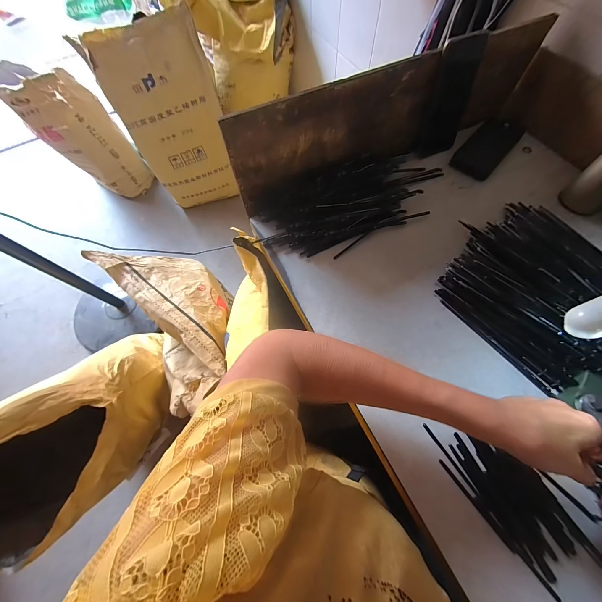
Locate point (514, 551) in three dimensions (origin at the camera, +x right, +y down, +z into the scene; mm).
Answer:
(222, 259, 279)

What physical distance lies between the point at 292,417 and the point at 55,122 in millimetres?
1687

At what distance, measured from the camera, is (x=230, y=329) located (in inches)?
22.19

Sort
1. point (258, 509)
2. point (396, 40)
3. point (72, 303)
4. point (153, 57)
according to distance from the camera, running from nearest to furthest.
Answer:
point (258, 509) → point (396, 40) → point (153, 57) → point (72, 303)

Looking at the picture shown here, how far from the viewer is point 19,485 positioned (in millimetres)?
544

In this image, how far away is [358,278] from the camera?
41.2 centimetres

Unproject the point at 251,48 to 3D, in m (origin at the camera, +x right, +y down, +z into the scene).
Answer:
(-0.208, -1.055, 1.110)

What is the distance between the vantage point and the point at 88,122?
1.214 m

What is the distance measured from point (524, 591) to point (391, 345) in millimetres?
266

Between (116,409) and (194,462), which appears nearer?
(194,462)

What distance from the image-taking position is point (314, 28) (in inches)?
41.47

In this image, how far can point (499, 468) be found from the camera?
305 millimetres

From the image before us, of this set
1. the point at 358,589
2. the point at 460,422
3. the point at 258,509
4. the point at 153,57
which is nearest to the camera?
the point at 258,509

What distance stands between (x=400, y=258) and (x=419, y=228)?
6.8cm

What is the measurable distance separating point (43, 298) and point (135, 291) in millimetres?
1163

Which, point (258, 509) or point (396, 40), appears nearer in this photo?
point (258, 509)

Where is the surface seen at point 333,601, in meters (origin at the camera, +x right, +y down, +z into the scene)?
(0.017, 0.157, 0.141)

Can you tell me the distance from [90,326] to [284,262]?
1.174 metres

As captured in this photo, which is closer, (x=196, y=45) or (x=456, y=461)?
(x=456, y=461)

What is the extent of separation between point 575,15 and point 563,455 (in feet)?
2.259

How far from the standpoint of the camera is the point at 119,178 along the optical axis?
1.437m

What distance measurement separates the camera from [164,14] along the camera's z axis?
37.16 inches

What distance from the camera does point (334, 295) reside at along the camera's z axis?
0.401 metres
